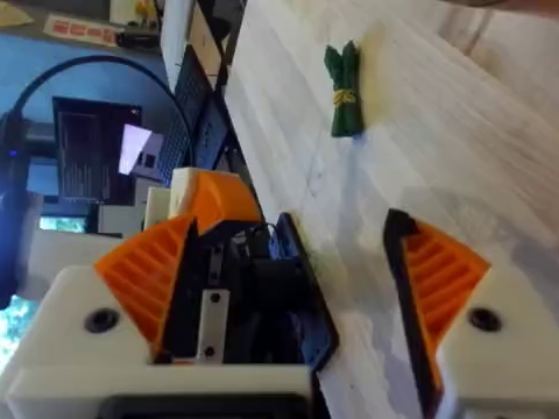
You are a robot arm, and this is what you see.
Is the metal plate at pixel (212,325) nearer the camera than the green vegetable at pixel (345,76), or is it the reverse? The metal plate.
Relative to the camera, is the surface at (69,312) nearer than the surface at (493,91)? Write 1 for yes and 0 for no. 1
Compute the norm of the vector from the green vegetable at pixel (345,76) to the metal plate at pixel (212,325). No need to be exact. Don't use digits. Two hundred seventy-four millimetres.
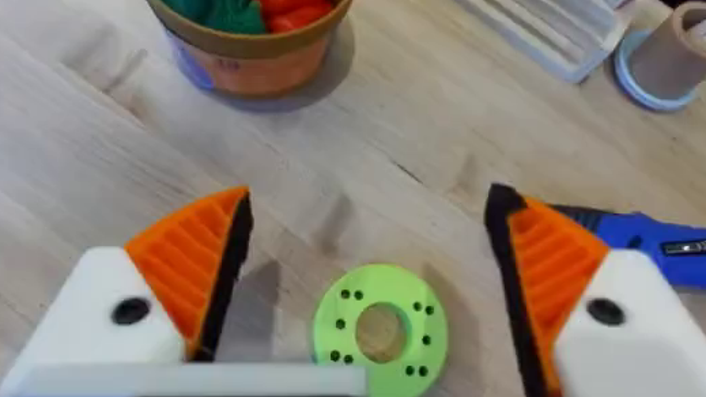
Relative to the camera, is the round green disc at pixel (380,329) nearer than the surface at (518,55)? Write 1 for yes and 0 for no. 1
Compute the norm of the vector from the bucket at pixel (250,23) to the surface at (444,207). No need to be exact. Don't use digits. One hundred eighty-nine millimetres.
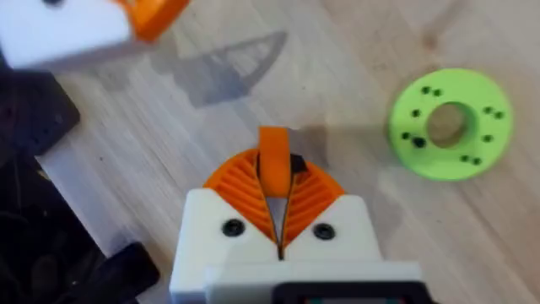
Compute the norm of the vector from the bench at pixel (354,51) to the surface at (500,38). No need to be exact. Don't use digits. One hundred fourteen millimetres.
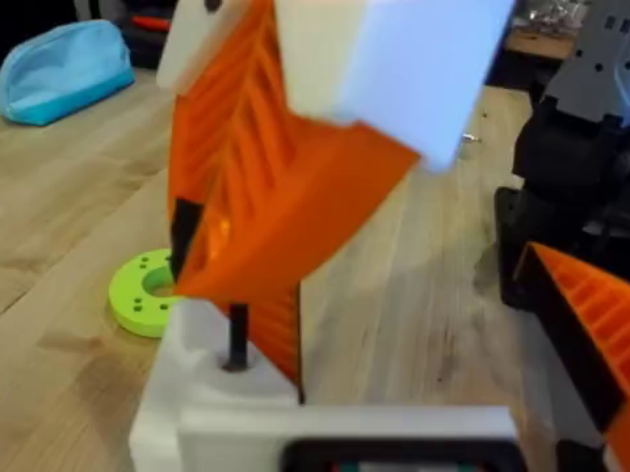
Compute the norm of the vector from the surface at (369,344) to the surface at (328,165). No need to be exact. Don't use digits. Two hundred ninety-six millimetres.
